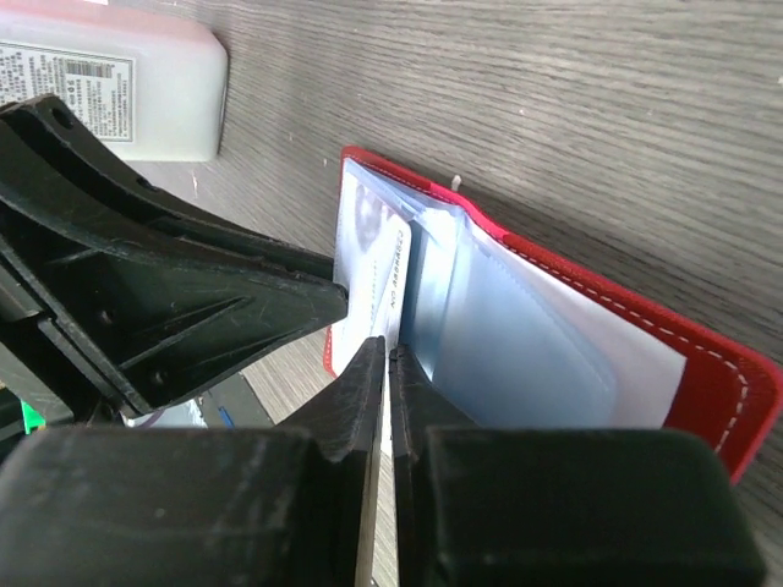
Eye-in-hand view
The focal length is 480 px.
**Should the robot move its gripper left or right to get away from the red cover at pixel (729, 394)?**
left

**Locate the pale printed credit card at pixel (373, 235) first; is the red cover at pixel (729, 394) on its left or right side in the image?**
right

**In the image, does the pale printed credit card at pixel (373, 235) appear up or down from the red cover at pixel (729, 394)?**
up

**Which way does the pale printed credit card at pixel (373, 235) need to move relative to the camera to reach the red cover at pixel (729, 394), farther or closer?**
closer

